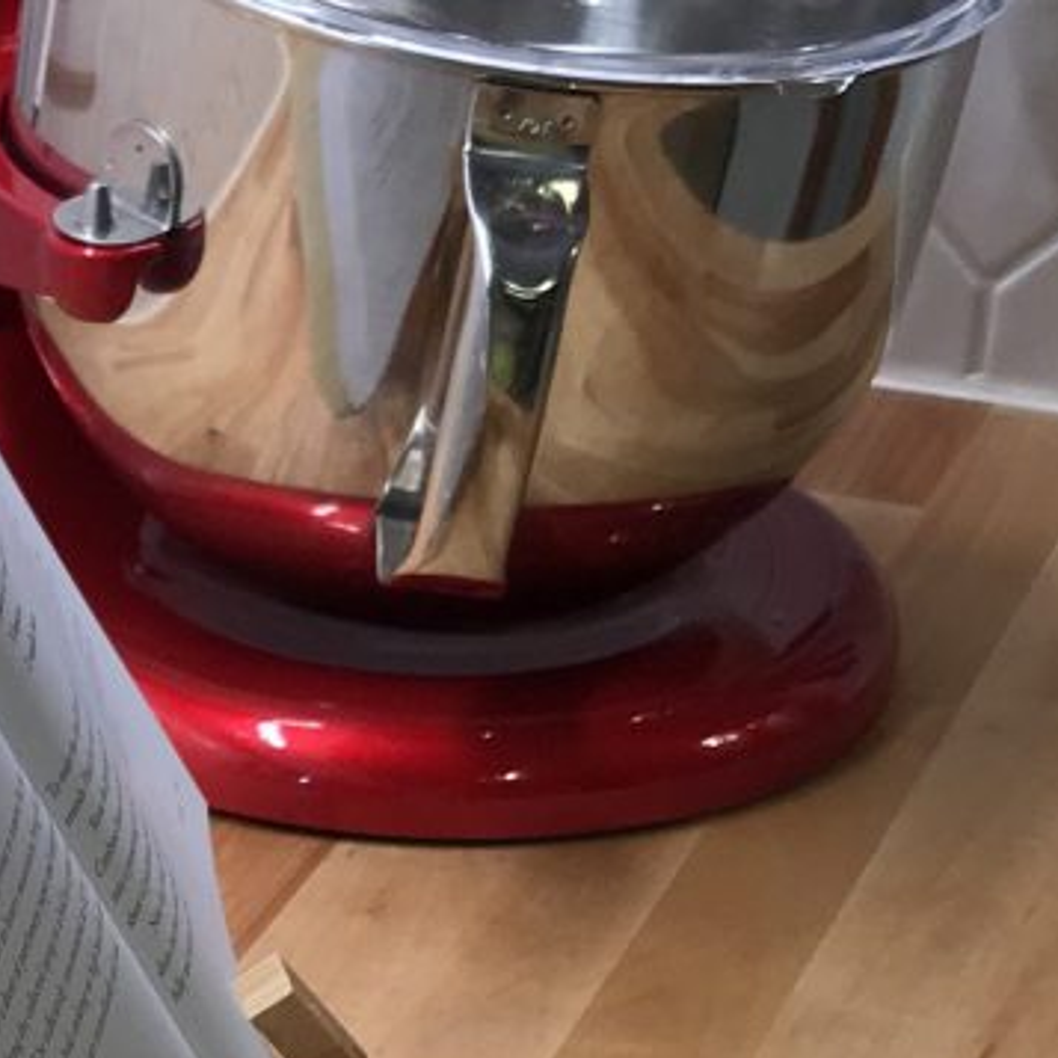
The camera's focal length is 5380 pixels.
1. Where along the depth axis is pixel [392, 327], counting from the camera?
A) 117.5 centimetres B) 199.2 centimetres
A)
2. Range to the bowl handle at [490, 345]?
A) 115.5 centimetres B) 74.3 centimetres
A)
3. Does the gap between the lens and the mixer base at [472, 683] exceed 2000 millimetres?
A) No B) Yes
A)
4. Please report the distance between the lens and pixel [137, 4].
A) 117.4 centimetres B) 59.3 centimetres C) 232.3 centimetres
A)
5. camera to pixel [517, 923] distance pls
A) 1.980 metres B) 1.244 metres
B)
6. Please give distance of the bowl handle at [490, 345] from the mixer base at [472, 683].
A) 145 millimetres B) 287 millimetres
A)
